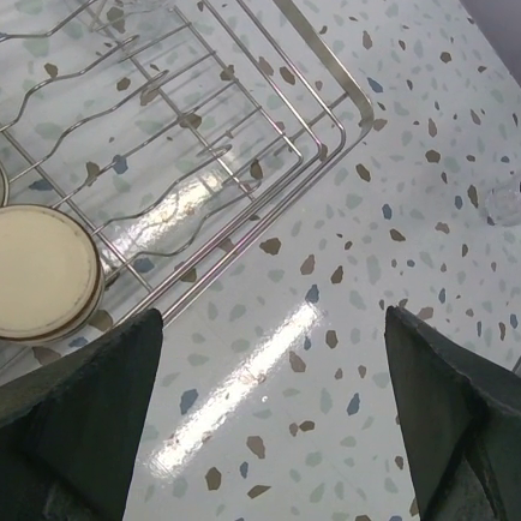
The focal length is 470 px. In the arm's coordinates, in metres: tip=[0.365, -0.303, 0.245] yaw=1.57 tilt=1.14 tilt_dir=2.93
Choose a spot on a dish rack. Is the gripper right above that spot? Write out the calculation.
Dish rack: pixel (174, 127)
Going straight down, the gripper lands at: (161, 339)
Error right in the image ≈ -0.002 m
Error up in the image ≈ 0.172 m
Image right, in the arm's axes = (cos(yaw), sin(yaw)) = (cos(1.57), sin(1.57)) = (0.001, 1.000)
Image up, in the arm's axes = (-sin(yaw), cos(yaw)) = (-1.000, 0.001)
Move = error right · image right + error up · image up = -0.002 · (0.001, 1.000) + 0.172 · (-1.000, 0.001) = (-0.172, -0.002) m
Target = tip + move = (0.365, -0.303) + (-0.172, -0.002) = (0.193, -0.305) m
Distance to move = √((-0.172)² + (-0.002)²) = 0.172 m
Lined up (within 0.02 m)? 0.172 ≥ 0.02, so no
